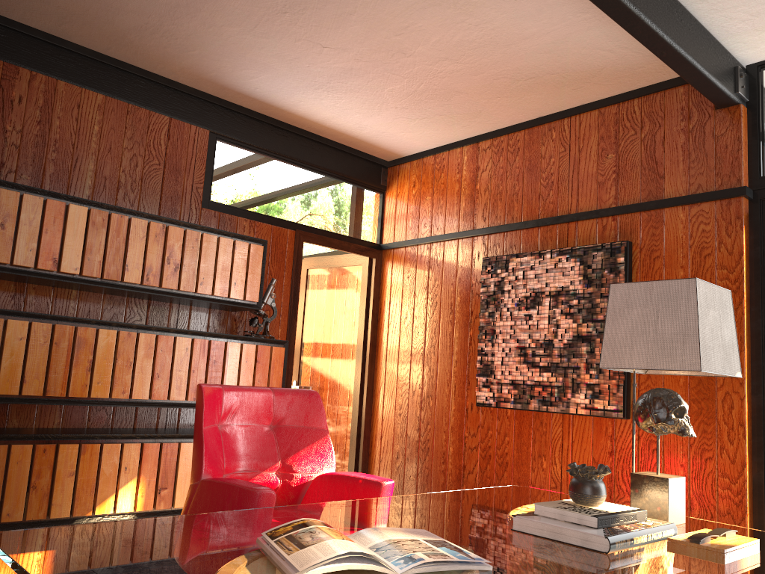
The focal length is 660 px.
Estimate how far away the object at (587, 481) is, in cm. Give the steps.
Opposite edges: (589, 466), (589, 506)
Physical size ≈ 11.2 cm
Apparent size = 506 − 466 = 40 px
Distance = focal length × physical size / apparent size = 660 × 11.2 / 40 = 184.8 cm
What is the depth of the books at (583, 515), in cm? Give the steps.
Opposite edges: (533, 512), (647, 516)
Physical size ≈ 31.1 cm
Apparent size = √((647 − 533)² + (516 − 512)²) = 114 px
Distance = focal length × physical size / apparent size = 660 × 31.1 / 114 = 180.1 cm
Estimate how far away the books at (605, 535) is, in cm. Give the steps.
Opposite edges: (512, 528), (675, 535)
Physical size ≈ 44.0 cm
Apparent size = √((675 − 512)² + (535 − 528)²) = 163 px
Distance = focal length × physical size / apparent size = 660 × 44.0 / 163 = 178.2 cm
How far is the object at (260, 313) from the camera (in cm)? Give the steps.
Opposite edges: (273, 277), (265, 337)
Physical size ≈ 34.1 cm
Apparent size = √((273 − 265)² + (337 − 277)²) = 61 px
Distance = focal length × physical size / apparent size = 660 × 34.1 / 61 = 369.0 cm
